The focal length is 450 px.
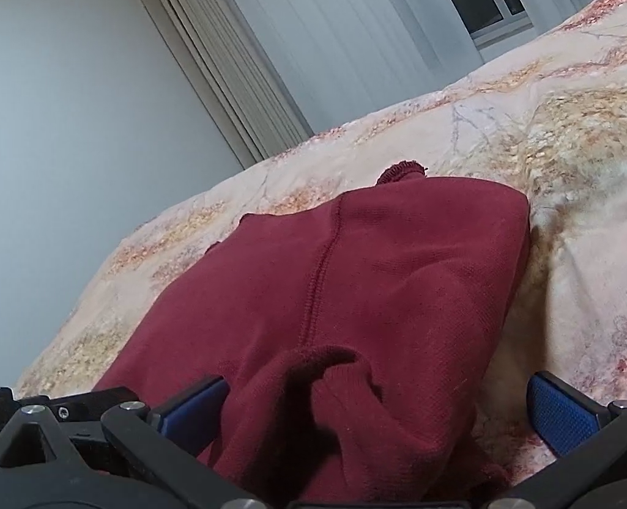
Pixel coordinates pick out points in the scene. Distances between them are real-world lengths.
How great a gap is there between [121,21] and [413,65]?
6.143 ft

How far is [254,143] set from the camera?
9.764ft

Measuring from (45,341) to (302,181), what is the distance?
1.50 m

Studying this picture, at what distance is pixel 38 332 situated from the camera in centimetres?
156.4

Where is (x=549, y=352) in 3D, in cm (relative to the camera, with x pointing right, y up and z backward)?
(7.7, -3.3, -13.5)

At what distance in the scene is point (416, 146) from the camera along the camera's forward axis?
438mm

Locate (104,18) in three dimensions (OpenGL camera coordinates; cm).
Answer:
(-135.0, 145.3, -237.1)

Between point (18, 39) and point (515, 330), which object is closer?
point (515, 330)

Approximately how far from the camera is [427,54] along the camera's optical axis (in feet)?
7.91

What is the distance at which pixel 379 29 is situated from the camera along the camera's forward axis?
2.44m

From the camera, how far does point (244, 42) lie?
2.68 metres

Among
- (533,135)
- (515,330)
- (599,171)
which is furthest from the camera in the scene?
(533,135)

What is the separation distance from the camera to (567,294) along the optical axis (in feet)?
0.49

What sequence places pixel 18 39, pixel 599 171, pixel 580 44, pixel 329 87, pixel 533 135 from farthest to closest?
pixel 329 87
pixel 18 39
pixel 580 44
pixel 533 135
pixel 599 171

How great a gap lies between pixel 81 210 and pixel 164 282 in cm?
161.2

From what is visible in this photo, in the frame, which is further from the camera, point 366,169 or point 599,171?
point 366,169

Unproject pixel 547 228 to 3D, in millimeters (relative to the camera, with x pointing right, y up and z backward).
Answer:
(106, 12, -190)

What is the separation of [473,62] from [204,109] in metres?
1.74

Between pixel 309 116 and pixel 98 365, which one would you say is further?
pixel 309 116

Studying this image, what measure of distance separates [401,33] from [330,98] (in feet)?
1.96

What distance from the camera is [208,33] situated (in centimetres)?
271.4

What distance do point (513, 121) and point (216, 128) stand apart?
285.1 cm

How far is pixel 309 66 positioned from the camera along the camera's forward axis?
8.790ft
